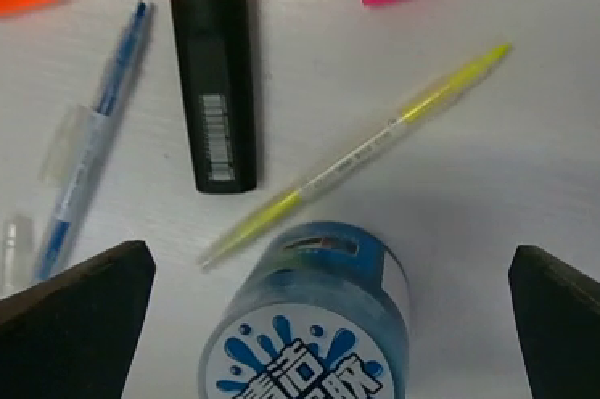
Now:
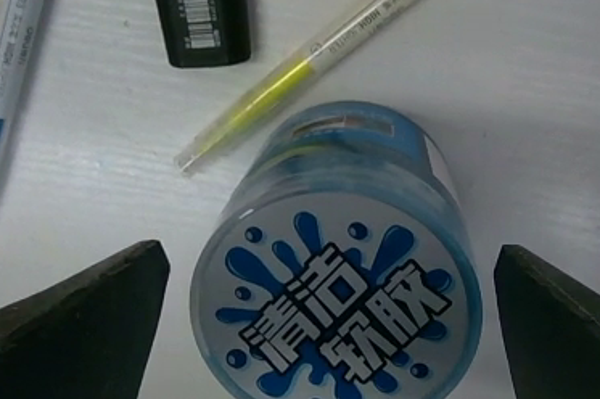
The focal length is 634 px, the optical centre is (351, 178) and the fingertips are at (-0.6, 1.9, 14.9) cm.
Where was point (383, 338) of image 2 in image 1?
out of view
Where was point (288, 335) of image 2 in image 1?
out of view
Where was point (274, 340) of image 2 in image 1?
out of view
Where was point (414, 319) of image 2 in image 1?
[356, 396]
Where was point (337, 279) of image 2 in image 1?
[302, 364]
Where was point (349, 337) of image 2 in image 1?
out of view
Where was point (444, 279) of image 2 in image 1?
[377, 368]
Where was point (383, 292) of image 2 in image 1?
[334, 375]
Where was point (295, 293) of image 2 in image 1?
[272, 372]
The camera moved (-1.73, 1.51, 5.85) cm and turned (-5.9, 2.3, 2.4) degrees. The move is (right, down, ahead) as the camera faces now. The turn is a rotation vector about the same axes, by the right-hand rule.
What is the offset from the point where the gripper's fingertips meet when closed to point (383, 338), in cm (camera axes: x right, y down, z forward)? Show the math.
Same point in image 1: out of view, so can't triangulate
Estimated depth: about 13.6 cm
Right of the camera = (x - centre x) * depth / focal length = (383 - 351) * 13.6 / 634 = 0.7 cm
Down from the camera = (y - centre y) * depth / focal length = (338 - 178) * 13.6 / 634 = 3.4 cm
From the fingertips = (right, down, depth) - fingertips = (0.7, 3.4, 13.6) - (-0.6, 1.9, 14.9) = (1.3, 1.5, -1.3) cm
If I closed now, would that point be between the fingertips? yes
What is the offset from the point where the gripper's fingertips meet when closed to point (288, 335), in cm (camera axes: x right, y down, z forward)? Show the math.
Same point in image 1: out of view, so can't triangulate
Estimated depth: about 13.7 cm
Right of the camera = (x - centre x) * depth / focal length = (288 - 351) * 13.7 / 634 = -1.4 cm
Down from the camera = (y - centre y) * depth / focal length = (335 - 178) * 13.7 / 634 = 3.4 cm
From the fingertips = (right, down, depth) - fingertips = (-1.4, 3.4, 13.7) - (-0.6, 1.9, 14.9) = (-0.8, 1.5, -1.2) cm
If I closed now, would that point be between the fingertips? yes
